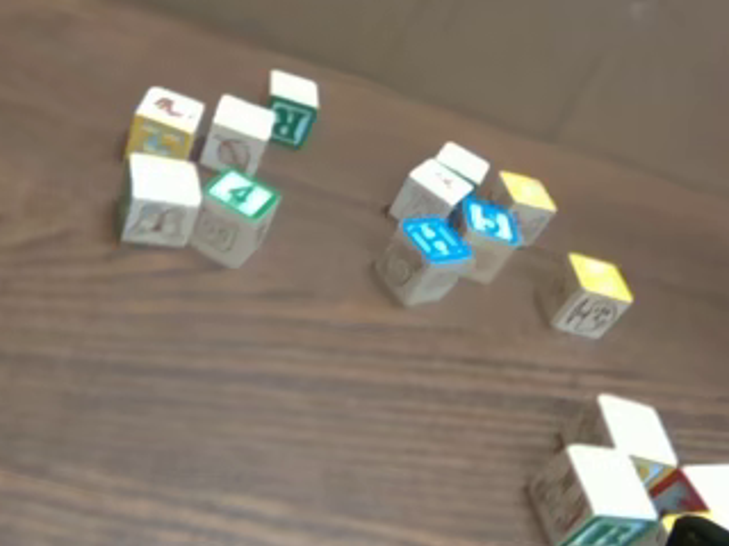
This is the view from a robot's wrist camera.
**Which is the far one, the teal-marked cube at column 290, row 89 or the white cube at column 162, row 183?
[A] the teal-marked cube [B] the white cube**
[A] the teal-marked cube

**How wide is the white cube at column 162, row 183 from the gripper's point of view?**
3.1 cm

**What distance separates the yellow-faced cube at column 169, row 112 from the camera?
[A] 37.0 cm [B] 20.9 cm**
[A] 37.0 cm

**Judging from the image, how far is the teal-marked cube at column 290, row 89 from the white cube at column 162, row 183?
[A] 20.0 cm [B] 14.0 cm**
[B] 14.0 cm

